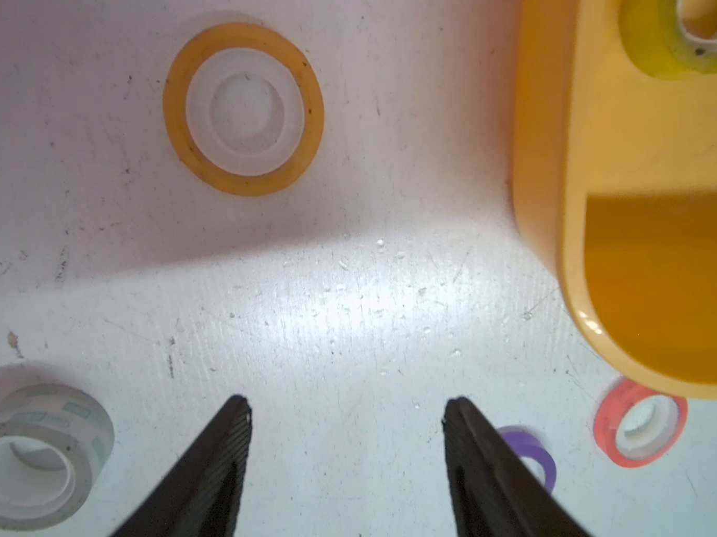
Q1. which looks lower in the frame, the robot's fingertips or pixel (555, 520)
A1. pixel (555, 520)

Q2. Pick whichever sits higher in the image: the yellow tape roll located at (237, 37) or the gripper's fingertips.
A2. the yellow tape roll located at (237, 37)

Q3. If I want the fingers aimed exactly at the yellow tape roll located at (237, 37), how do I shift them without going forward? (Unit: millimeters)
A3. 35 to the left; 87 up

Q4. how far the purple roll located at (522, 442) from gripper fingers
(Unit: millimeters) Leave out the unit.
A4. 141

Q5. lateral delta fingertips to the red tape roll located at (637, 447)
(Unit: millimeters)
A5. 172 to the right

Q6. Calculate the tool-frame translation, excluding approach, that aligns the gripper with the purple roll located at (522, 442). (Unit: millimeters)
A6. 94 to the right; 92 down

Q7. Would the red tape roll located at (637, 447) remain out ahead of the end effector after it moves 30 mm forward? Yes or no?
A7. yes

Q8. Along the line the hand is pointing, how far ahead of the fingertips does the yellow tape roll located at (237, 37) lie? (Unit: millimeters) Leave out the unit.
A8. 67

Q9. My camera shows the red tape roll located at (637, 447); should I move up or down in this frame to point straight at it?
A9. down

